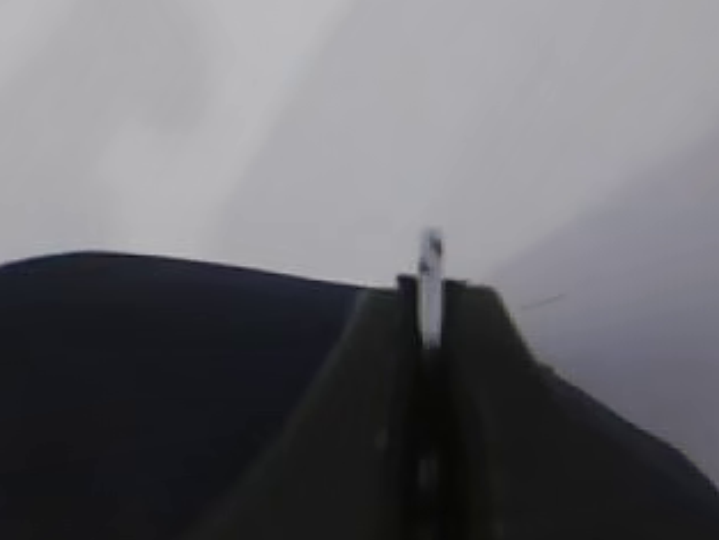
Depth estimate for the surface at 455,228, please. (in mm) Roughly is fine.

348 millimetres.

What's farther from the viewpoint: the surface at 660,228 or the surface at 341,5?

The surface at 341,5.

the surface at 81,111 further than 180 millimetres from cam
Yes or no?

Yes.

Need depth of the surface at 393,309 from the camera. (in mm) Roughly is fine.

112 millimetres.

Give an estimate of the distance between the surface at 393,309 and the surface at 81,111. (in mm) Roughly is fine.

339 millimetres.

